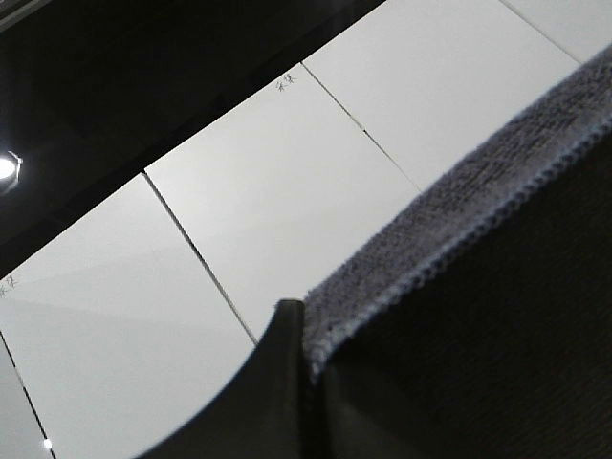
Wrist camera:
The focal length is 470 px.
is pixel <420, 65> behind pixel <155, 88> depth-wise No.
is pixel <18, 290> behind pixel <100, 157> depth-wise No.
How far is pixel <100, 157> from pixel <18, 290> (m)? They're about 1.73 metres apart.
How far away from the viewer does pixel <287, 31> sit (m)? Close to 2.61 metres.
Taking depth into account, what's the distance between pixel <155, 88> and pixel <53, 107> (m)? 0.56 metres or so.
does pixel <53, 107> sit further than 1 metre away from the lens Yes.
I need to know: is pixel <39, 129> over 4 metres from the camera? No.
